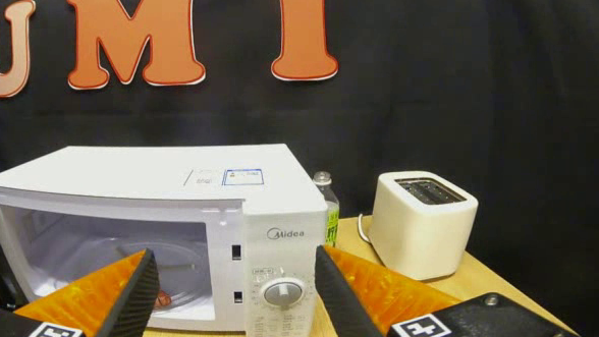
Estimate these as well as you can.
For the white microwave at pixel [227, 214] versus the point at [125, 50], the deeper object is the point at [125, 50].
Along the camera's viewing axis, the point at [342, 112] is 0.755m out.
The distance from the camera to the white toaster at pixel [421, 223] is 0.457m.
